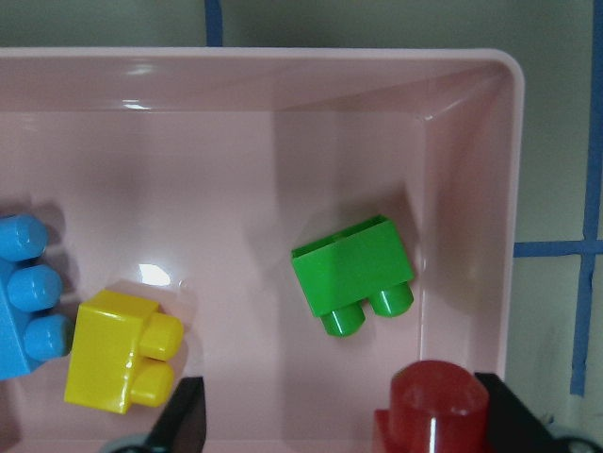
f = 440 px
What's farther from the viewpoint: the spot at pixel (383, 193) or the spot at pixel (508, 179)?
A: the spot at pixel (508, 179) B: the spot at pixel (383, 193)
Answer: B
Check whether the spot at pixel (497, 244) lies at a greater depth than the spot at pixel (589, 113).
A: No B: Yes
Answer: A
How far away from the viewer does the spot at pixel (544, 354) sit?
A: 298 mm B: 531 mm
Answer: A
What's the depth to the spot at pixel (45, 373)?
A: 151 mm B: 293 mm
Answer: B
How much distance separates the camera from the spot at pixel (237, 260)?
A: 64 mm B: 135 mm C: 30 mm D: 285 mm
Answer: D
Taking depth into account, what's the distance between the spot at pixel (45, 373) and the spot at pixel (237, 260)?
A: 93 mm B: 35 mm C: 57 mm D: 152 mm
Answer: D
